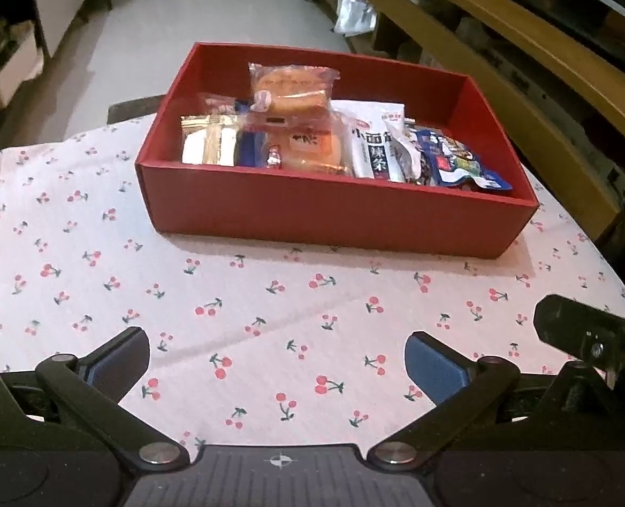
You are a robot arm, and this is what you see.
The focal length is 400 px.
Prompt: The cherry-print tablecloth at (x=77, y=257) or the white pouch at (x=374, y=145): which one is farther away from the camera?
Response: The white pouch.

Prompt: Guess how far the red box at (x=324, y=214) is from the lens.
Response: 26.7 centimetres.

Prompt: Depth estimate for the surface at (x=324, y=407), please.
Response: 22.6 centimetres.

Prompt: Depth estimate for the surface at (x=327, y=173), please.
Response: 26.7 centimetres.

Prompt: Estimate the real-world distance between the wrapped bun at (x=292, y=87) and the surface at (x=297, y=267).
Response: 12.5 centimetres.

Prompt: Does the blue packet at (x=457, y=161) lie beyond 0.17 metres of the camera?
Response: Yes.

